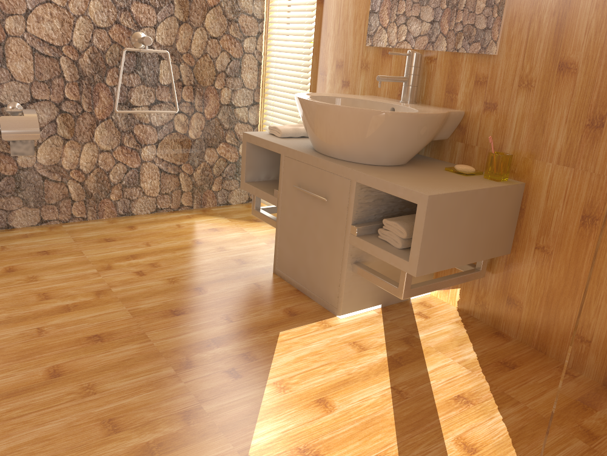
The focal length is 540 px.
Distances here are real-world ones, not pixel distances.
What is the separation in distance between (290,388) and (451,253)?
67cm

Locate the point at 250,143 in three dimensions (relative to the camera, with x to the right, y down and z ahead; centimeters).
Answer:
(-24, -39, 246)

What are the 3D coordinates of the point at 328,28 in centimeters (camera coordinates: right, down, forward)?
(12, -98, 265)

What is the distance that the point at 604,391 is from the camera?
101cm

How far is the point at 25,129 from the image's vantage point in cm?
239

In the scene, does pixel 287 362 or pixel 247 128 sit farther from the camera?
pixel 247 128

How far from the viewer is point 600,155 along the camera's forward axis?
5.45 feet

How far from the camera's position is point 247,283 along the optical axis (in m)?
2.26

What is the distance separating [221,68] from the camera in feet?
9.82

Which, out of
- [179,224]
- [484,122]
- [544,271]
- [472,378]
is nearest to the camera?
[472,378]

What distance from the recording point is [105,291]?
2.09 meters

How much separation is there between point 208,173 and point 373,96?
118cm

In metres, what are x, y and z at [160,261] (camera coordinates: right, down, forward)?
(-0.64, 0.15, 2.41)

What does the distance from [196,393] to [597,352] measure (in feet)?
3.40

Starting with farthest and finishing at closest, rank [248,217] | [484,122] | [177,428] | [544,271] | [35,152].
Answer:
[248,217] → [35,152] → [484,122] → [544,271] → [177,428]

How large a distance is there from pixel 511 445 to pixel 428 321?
680mm

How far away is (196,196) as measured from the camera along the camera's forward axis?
314 cm

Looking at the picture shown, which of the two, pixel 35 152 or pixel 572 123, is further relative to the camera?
pixel 35 152

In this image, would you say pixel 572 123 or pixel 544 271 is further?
pixel 544 271

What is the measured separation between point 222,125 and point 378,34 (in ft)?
3.66

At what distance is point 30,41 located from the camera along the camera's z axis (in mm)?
2429

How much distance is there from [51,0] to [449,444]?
242cm

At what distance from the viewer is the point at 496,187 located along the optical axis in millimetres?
1786
